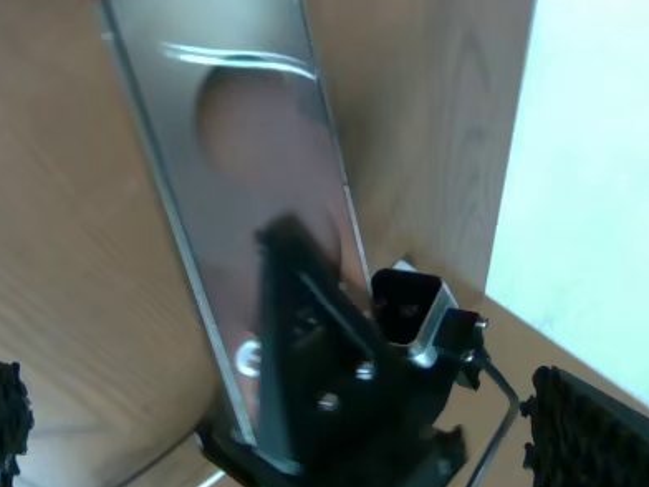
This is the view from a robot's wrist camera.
Question: how far do the fingers have to go forward to get to the phone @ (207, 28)
Answer: approximately 0.096 m

Question: For the phone, what's the left/right correction for the gripper?
Answer: 0.024 m to the left

Question: wrist view, how much up or down to line the jaws with the phone?
Answer: 0.049 m up

